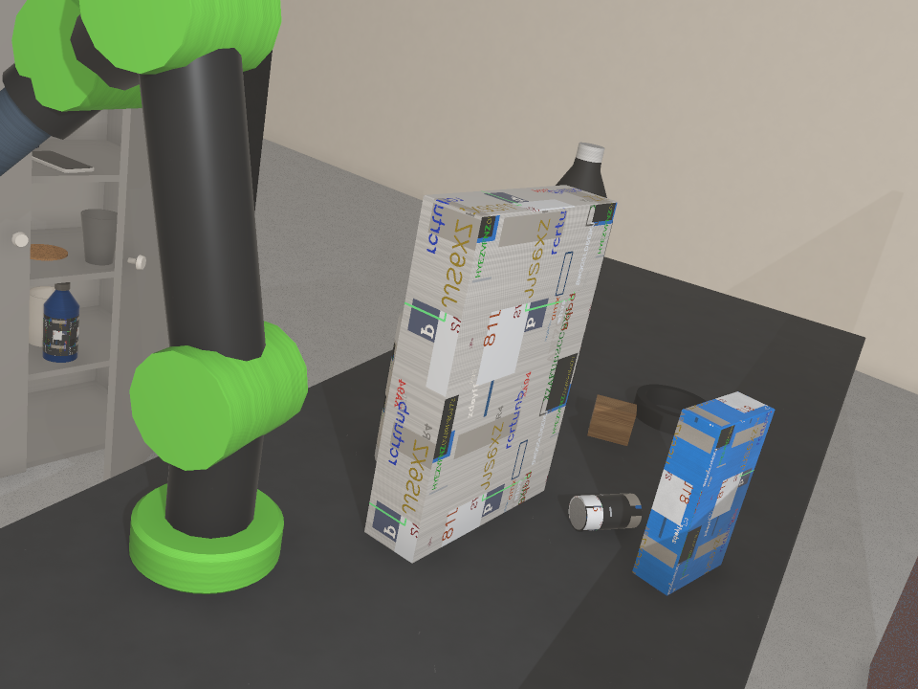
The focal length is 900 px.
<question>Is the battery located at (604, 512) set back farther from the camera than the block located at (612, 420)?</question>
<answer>No.</answer>
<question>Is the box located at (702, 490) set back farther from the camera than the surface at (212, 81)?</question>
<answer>Yes.</answer>
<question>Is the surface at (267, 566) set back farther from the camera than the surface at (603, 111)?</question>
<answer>No.</answer>
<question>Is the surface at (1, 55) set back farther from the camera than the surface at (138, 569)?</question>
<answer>Yes.</answer>
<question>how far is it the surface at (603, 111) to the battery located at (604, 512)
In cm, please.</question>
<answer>361.3</answer>
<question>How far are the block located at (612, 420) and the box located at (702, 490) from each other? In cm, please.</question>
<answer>29.7</answer>
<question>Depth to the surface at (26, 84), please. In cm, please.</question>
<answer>70.5</answer>
